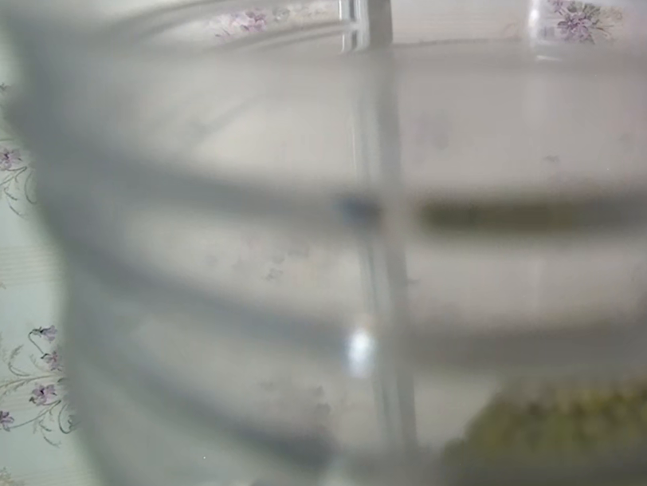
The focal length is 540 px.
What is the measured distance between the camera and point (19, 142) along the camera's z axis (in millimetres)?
642

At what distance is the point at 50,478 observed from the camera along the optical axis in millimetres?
722

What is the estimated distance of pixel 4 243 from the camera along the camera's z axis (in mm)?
668

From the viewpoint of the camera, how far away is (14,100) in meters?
0.633

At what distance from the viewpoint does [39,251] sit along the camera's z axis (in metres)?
0.669
